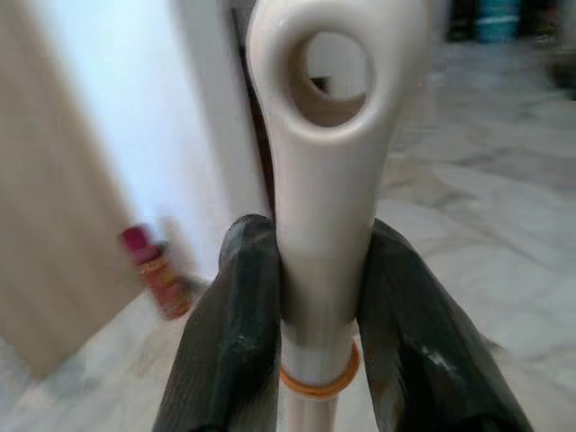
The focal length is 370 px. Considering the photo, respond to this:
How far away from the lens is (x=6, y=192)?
835 mm

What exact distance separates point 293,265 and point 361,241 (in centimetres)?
1.5

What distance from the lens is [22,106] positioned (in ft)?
2.76

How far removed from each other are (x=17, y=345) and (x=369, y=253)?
1.12m

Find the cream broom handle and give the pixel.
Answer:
[324,189]

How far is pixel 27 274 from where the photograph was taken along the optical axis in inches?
35.35

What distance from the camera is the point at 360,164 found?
0.06 metres

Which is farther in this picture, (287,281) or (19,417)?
(19,417)

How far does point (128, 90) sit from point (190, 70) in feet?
0.61

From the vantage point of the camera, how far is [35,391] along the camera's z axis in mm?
963

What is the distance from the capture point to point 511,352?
859mm

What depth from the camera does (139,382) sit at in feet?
3.08

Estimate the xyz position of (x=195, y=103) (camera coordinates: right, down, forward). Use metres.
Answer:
(-0.205, -0.245, 0.782)

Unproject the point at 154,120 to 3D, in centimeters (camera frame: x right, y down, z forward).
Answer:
(-32.0, -22.7, 85.1)

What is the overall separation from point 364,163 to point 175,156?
0.88 metres

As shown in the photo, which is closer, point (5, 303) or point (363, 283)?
point (363, 283)

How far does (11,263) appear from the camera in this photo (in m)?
0.86
